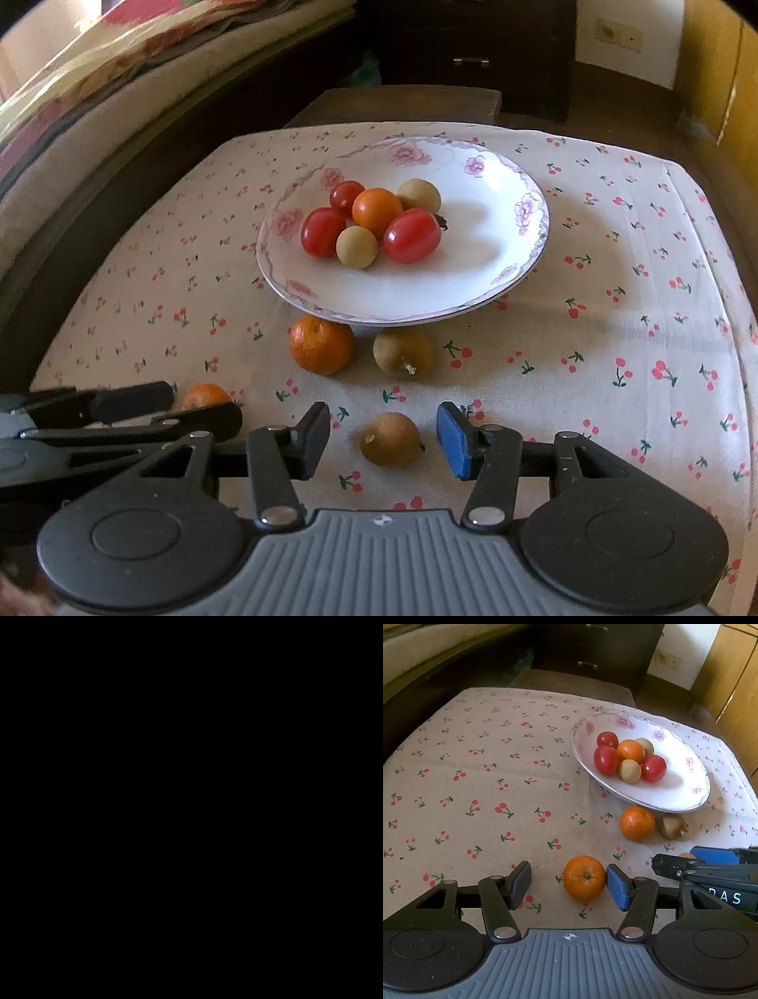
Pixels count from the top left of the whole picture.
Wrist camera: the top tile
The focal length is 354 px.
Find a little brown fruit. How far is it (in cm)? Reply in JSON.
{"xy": [389, 446], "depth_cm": 14.5}
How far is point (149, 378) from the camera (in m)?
0.207
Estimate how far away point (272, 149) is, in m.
0.359
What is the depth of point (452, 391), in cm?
17.6
